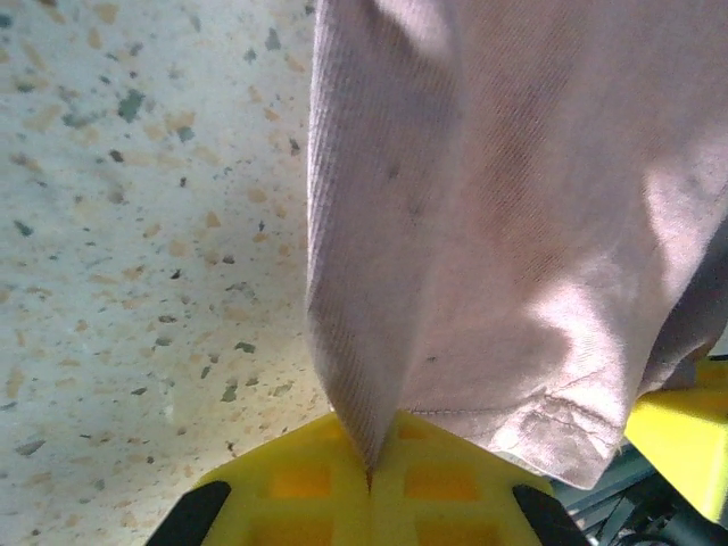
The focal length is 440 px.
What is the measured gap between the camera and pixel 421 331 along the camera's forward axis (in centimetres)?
9.5

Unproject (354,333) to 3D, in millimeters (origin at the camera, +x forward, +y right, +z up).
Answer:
(78, -2, -11)

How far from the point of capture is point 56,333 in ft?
0.211

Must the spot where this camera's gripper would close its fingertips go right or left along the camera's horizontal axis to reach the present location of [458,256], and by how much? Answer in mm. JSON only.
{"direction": "right", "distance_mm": 19}

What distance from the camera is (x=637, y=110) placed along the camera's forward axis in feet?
0.326

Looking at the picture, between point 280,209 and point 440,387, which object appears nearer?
point 280,209

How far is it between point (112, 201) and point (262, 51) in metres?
0.029

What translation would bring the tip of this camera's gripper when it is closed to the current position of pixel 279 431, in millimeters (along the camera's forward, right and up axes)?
(5, -20, -1)

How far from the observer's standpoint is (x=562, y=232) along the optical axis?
101 millimetres

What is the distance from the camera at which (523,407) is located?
0.422 feet

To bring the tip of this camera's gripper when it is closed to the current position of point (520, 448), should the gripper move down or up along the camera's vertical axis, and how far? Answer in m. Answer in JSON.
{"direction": "down", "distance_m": 0.021}

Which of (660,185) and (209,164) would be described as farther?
(660,185)

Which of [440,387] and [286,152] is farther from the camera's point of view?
[440,387]

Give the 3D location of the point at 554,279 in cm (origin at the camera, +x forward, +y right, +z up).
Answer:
(10.7, 4.6, -0.2)

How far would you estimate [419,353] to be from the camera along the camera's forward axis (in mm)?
99

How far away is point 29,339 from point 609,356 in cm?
13.3

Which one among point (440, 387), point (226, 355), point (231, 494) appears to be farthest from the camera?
point (440, 387)

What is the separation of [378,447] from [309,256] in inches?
1.32

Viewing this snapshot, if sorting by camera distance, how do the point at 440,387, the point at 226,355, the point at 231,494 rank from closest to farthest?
the point at 231,494, the point at 226,355, the point at 440,387

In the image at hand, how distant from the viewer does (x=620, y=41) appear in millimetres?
88

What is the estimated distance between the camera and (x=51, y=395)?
0.068 metres

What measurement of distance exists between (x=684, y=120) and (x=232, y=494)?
0.126 m

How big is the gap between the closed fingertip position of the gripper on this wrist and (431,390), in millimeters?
21

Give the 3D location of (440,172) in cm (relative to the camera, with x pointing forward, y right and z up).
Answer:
(8.0, 1.4, 1.8)

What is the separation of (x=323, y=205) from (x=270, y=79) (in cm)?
2.0

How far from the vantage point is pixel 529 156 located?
89mm

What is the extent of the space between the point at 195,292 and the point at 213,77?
0.033 m
